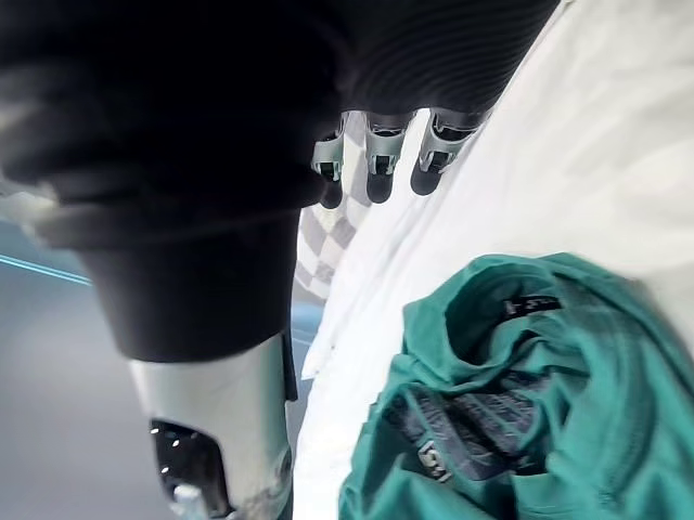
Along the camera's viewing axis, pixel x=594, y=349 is 13.5 centimeters out.
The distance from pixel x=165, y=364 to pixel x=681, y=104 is 26.2 centimeters.
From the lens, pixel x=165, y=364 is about 6.2 centimeters away.
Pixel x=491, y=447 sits 16.4 centimeters from the camera.
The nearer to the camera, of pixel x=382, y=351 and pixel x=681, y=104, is pixel x=681, y=104.
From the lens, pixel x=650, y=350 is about 12.5 centimeters away.
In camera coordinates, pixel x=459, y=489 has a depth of 16.6 centimeters.
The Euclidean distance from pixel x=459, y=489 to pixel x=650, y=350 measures 10.7 centimeters.
